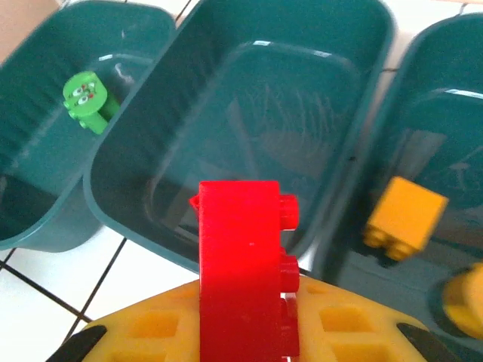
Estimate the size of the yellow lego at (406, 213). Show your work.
Real span ≈ 5.0 cm
Endpoints: (386, 254), (421, 186)
Apparent span = sqrt((421 - 386)^2 + (254 - 186)^2) = 76 px
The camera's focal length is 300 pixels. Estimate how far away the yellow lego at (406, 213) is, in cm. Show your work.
Depth = focal length * real span / apparent span = 300 * 5.0 / 76 = 19.7 cm
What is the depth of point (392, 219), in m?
0.184
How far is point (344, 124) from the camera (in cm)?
25.3
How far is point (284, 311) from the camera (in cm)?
7.4
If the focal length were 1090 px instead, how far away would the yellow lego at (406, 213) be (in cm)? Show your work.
Depth = focal length * real span / apparent span = 1090 * 5.0 / 76 = 71.7 cm
